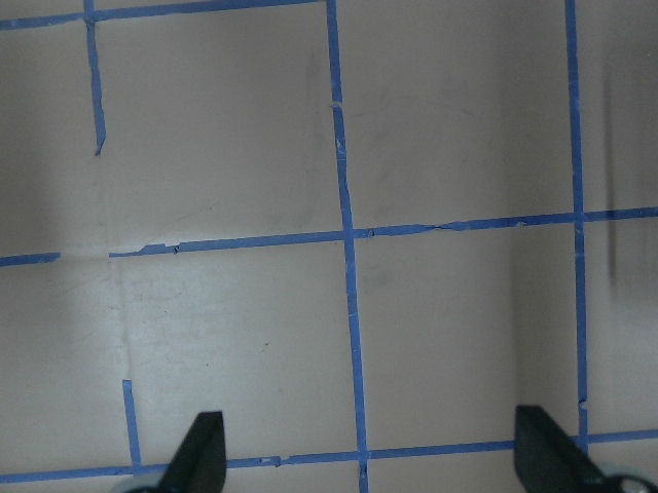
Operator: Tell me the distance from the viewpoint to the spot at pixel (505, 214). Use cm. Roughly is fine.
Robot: 49 cm
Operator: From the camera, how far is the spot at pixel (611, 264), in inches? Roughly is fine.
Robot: 19 in
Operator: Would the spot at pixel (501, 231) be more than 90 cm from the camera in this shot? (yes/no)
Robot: no
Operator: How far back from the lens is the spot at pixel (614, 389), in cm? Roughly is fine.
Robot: 51 cm
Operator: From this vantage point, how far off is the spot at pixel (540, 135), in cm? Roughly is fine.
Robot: 48 cm
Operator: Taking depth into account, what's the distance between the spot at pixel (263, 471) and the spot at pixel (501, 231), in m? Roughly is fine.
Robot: 0.36 m
